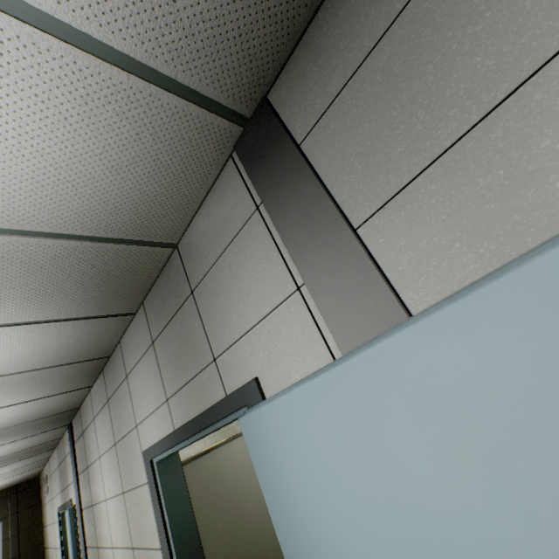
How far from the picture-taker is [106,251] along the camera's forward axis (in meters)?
1.79

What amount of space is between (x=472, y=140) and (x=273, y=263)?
0.86 m

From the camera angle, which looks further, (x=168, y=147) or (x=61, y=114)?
(x=168, y=147)

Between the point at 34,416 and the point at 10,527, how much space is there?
7.29 meters

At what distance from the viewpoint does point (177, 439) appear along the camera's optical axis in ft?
6.63

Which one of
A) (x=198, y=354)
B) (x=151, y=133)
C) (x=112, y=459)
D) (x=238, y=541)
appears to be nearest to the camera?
(x=151, y=133)

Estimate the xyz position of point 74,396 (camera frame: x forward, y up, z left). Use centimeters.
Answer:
(384, -162, 282)

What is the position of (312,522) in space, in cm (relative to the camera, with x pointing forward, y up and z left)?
(104, -91, -12)

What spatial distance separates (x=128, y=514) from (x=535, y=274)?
3899 millimetres

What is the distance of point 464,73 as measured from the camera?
0.80 metres

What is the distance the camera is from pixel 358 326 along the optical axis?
3.30 ft

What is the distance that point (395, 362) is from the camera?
2.51ft

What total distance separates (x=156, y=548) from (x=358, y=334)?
9.17 ft

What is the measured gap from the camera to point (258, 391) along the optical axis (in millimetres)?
1402

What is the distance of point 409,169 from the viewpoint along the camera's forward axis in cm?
91

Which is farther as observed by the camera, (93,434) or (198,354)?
(93,434)

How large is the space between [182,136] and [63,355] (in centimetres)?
255

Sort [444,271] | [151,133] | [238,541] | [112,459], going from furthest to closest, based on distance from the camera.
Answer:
1. [112,459]
2. [238,541]
3. [151,133]
4. [444,271]

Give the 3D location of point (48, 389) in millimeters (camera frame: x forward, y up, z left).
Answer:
(3250, -1275, 2686)

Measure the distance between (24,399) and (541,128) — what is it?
15.5 feet

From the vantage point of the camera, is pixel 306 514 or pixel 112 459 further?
pixel 112 459

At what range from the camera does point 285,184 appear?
49.3 inches

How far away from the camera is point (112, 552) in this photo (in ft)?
10.7
